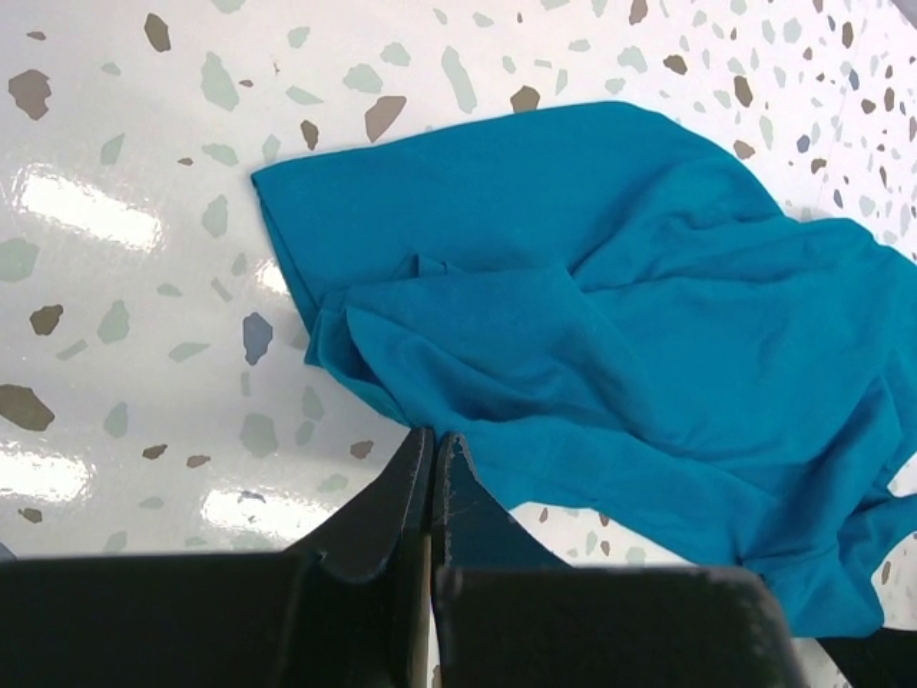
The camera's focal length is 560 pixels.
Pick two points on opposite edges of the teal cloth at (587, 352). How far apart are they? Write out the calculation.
Physical size ≈ 23.8 cm
Opposite edges: (522, 502), (685, 131)
Apparent size = √((685 - 522)² + (502 - 131)²) = 405 px
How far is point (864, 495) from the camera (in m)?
0.42
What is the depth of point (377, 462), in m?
0.27
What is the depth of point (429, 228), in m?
0.27
